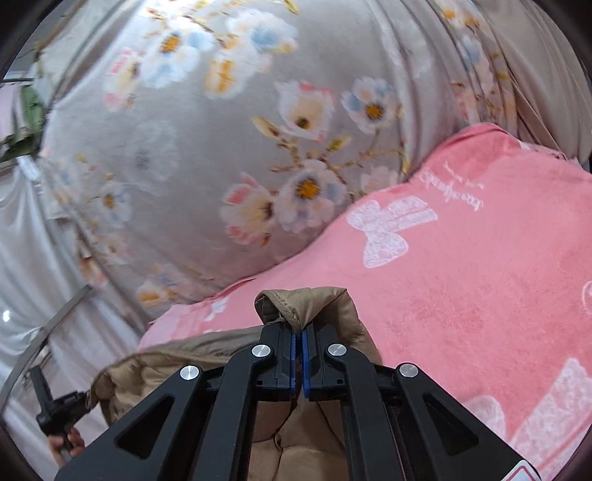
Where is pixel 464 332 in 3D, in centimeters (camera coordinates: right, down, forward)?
(22.0, 10.9, 22.9)

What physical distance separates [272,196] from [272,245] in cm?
16.4

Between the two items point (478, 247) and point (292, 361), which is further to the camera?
point (478, 247)

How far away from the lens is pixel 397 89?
0.48m

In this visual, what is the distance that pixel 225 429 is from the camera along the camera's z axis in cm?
4.5

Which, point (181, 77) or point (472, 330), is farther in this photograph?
point (181, 77)

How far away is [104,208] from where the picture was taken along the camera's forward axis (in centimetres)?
57.5

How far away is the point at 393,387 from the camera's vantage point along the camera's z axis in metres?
0.06

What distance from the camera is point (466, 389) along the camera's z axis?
171 mm

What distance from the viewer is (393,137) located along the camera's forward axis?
1.865 feet

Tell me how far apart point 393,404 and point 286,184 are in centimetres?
59.6

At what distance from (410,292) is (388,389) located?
324 mm

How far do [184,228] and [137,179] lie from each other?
0.715 feet

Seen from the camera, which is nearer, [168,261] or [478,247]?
[478,247]

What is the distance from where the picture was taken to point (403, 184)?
0.64 metres

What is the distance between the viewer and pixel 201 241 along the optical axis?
665 mm

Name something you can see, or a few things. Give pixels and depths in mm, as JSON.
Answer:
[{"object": "grey floral curtain", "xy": [228, 148], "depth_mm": 528}]

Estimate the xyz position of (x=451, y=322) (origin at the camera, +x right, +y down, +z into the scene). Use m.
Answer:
(0.214, 0.102, 0.255)
